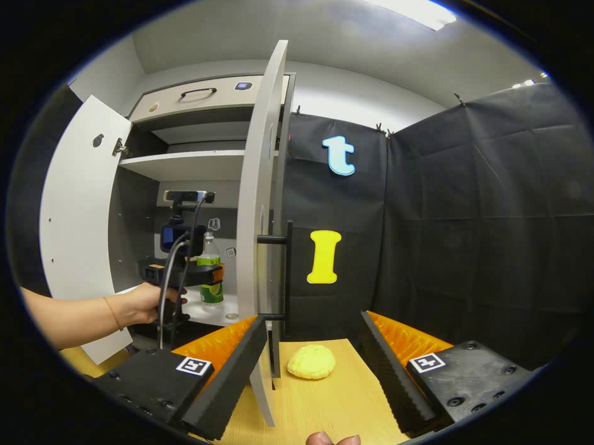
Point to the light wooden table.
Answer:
(345, 404)

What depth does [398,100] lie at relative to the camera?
164.4 cm

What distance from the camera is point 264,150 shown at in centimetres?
19.3

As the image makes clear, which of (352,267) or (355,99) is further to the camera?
(355,99)

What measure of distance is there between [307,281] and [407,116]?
6.747 ft

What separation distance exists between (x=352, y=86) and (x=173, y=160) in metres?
1.967

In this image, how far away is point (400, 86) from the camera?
1702mm

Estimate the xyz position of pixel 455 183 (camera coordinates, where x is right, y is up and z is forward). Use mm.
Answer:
(678, 196, 666)

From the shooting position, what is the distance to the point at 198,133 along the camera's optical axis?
59.0cm

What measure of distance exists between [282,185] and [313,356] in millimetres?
609

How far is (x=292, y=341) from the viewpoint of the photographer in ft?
3.195

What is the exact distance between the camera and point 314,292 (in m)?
1.014

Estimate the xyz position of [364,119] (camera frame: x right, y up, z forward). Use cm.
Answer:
(45.6, 81.5, 117.8)

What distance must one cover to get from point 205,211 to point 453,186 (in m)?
1.025

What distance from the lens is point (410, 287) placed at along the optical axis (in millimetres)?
840

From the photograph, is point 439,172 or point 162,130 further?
point 439,172

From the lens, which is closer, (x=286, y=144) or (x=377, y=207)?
(x=286, y=144)

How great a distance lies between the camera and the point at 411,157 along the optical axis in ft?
3.067
